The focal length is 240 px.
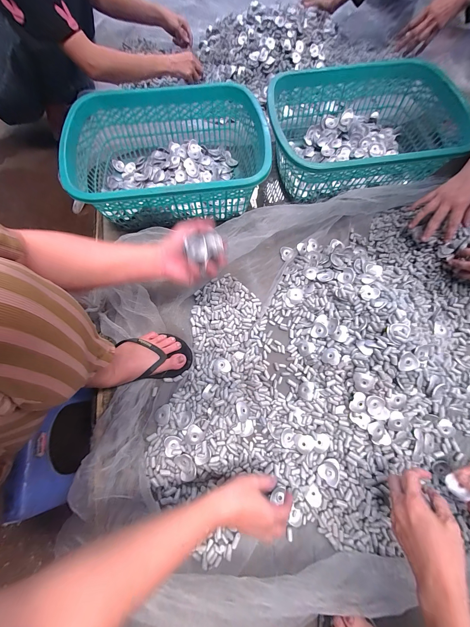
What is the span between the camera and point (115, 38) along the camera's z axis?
2.915ft

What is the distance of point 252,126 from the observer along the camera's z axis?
607mm

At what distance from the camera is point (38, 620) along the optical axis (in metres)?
0.200

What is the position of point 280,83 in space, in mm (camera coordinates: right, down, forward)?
(119, -603, 633)

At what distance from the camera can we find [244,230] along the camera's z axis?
22.43 inches

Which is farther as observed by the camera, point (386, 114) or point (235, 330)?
point (386, 114)

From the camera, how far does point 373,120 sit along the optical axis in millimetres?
690

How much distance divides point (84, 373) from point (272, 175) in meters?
0.710

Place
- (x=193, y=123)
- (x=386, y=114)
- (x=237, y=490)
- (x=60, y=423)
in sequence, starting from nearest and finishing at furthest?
(x=237, y=490) < (x=60, y=423) < (x=193, y=123) < (x=386, y=114)

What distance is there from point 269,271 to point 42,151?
3.365 feet

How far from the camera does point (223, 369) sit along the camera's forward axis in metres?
0.507

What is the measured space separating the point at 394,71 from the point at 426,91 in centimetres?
10.1

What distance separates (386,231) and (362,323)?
0.977ft

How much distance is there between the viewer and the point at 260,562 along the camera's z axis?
0.409 meters

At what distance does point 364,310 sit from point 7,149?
1.464m

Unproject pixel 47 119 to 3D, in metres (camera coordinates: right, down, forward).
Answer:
(-0.708, -0.731, 0.898)

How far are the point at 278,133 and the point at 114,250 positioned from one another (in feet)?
1.474

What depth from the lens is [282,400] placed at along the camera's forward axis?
1.654ft

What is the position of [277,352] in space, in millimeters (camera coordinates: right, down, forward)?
(95, 87, 543)

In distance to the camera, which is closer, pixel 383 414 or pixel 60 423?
pixel 383 414

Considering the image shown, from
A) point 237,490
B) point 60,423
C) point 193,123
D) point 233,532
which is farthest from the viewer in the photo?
point 193,123

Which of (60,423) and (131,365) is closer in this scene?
(131,365)

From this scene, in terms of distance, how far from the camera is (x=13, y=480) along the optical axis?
401 millimetres
